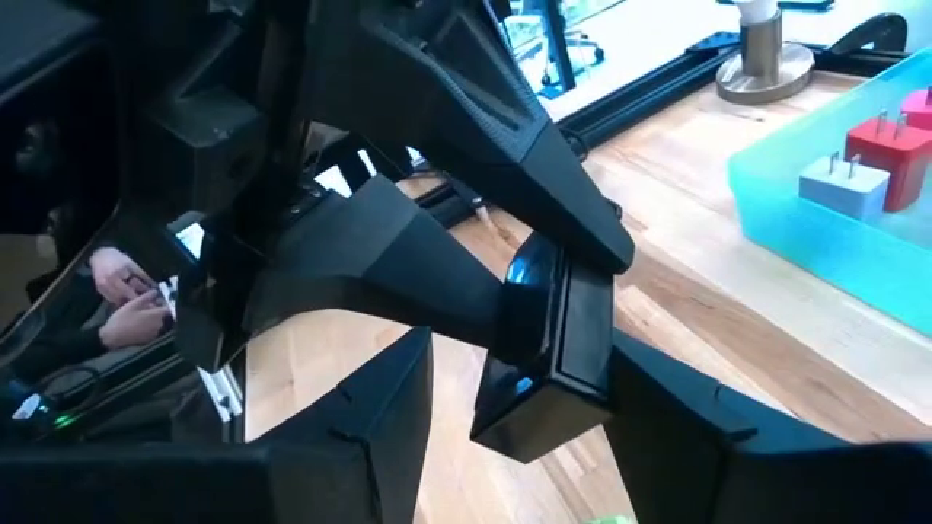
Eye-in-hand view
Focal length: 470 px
Query: Forward distance along the tool axis, fingertips to the red block at 894,152? A rough figure will do. Use a full sentence.
Result: The remaining forward travel before the fingers are even with the red block at 894,152 is 10 in.
Query: Forward distance along the tool axis, fingertips to the white charger block at 849,194? A rough figure will do. Use a full sentence.
Result: The remaining forward travel before the fingers are even with the white charger block at 849,194 is 9 in.
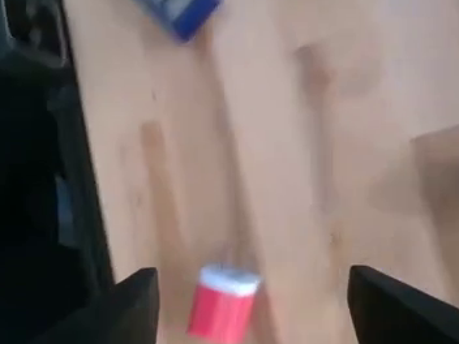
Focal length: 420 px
Query: Forward distance along the tool axis, fingertips to the white cap at 235,282? A rough figure will do. Use a full sentence.
Result: The remaining forward travel before the fingers are even with the white cap at 235,282 is 4 in.
